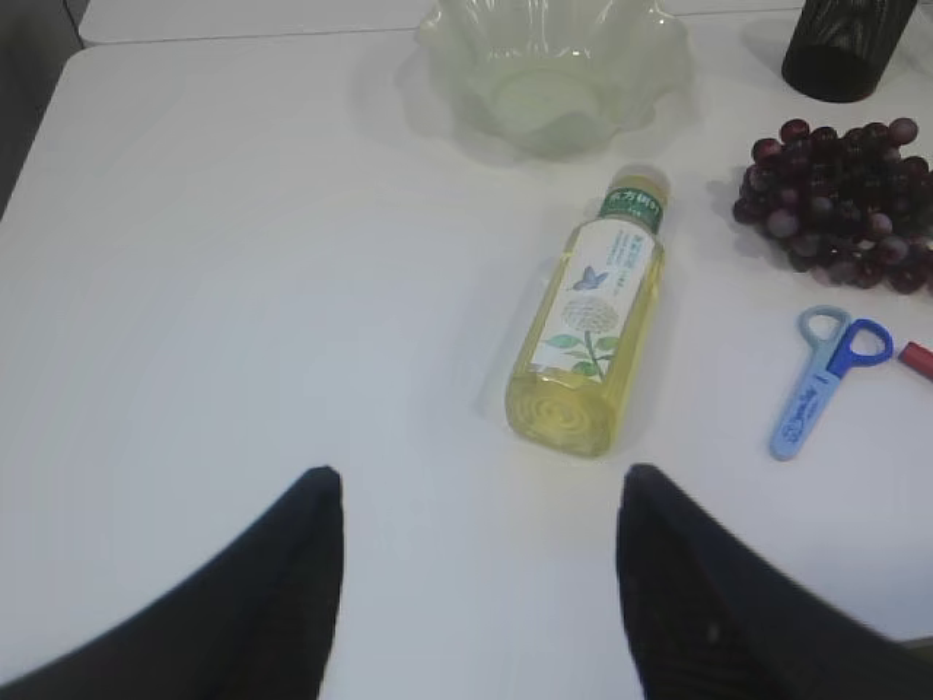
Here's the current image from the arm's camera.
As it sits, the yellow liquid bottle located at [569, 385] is 62mm tall.
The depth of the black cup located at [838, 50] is 577mm.
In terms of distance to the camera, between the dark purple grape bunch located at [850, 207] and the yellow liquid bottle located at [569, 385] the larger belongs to the dark purple grape bunch.
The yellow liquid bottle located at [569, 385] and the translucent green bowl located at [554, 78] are 369mm apart.
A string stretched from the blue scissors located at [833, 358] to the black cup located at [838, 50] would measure 292mm.
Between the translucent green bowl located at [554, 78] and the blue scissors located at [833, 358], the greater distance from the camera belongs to the translucent green bowl.
